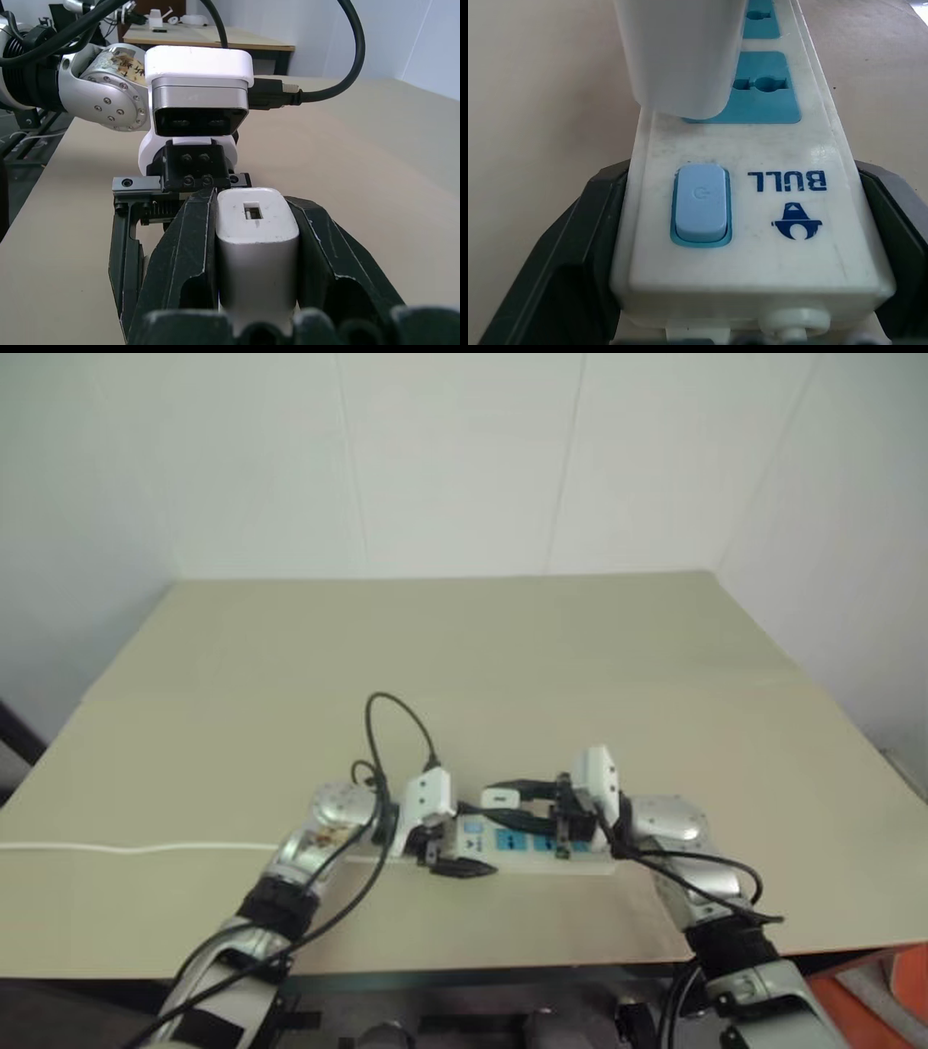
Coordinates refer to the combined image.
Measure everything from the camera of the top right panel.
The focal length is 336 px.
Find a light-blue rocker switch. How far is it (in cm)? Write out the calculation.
Pixel: (700, 205)
Opposite edges: (701, 164), (701, 246)
Span in pixels = 246 - 164 = 82 px
Physical span ≈ 1.9 cm
Distance from the camera = focal length × physical span / span in pixels = 336 × 1.9 / 82 = 7.8 cm
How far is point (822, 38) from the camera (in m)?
0.172
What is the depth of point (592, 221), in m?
0.067
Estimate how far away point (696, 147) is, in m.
0.085
